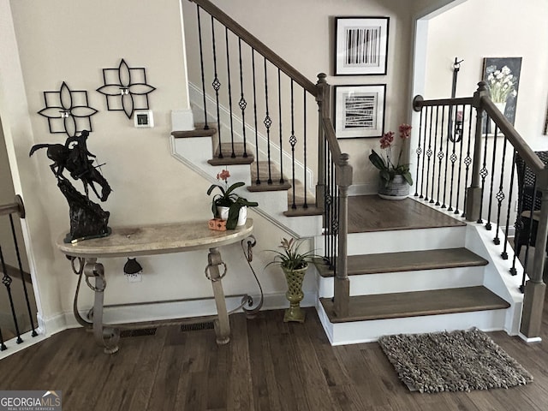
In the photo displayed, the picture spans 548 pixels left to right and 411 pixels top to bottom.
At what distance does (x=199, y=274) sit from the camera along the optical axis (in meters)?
2.96

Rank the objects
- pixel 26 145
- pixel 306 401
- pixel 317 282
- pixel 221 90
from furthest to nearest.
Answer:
pixel 221 90
pixel 317 282
pixel 26 145
pixel 306 401

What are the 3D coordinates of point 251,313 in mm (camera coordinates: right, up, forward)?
(-170, -810, 2936)

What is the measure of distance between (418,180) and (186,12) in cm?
293

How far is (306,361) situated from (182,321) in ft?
3.04

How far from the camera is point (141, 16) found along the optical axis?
2547 mm

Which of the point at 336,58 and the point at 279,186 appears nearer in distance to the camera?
the point at 279,186

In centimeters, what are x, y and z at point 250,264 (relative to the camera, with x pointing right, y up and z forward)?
(-18, -44, 297)

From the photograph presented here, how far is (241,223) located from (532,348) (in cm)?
202

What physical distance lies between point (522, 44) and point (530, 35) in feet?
0.37

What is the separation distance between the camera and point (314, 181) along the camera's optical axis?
169 inches

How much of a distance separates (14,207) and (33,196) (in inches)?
5.2

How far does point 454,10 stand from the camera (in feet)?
13.3

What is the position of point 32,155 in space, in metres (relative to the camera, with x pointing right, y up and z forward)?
(-1.61, 0.33, 2.62)

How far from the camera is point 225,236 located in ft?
8.13

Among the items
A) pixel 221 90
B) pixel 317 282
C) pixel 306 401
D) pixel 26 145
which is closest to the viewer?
pixel 306 401

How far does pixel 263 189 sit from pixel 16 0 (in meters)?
1.95

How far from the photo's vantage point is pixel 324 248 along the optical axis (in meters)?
3.02

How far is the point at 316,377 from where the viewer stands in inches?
89.8

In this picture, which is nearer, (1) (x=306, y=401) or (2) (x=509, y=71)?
(1) (x=306, y=401)

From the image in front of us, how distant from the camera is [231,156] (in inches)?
113

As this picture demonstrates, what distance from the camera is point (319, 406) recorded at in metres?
2.05
